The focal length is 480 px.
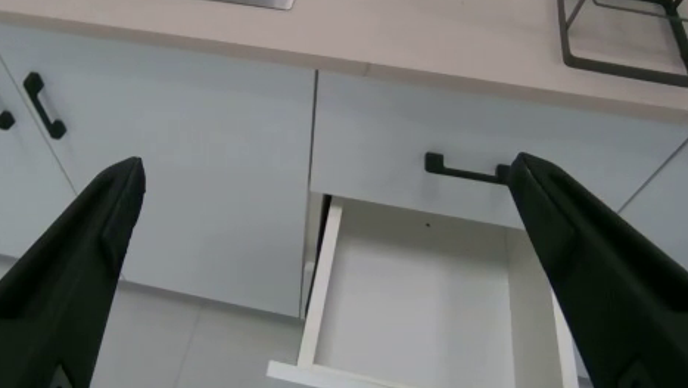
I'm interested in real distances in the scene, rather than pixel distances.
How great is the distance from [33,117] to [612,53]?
2.210 feet

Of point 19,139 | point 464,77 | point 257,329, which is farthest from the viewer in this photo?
point 257,329

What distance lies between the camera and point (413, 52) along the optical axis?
0.461m

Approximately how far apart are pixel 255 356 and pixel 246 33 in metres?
0.702

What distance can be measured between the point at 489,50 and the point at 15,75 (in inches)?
21.17

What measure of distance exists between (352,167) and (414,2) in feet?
0.632

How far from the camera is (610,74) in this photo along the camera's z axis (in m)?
0.461

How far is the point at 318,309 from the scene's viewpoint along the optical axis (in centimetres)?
66.4

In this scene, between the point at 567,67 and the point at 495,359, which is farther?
the point at 495,359

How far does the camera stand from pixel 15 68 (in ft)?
1.735

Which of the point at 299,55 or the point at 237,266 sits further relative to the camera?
the point at 237,266

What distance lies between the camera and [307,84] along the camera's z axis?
0.486m

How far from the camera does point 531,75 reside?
17.67 inches

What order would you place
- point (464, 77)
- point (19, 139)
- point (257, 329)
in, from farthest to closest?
point (257, 329), point (19, 139), point (464, 77)

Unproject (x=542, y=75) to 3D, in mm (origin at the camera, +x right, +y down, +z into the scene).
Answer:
(178, -106, 450)

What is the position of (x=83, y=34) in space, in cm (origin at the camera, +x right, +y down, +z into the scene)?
(-26.7, -16.3, 46.8)

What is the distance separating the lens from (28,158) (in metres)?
0.665

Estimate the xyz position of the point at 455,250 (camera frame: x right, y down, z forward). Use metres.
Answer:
(0.176, 0.090, 0.779)

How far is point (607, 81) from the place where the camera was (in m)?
0.454

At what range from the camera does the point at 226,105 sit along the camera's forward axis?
52.6 cm

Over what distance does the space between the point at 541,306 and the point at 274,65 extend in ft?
1.579

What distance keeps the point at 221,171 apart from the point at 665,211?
516 millimetres

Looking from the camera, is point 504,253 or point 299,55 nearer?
point 299,55
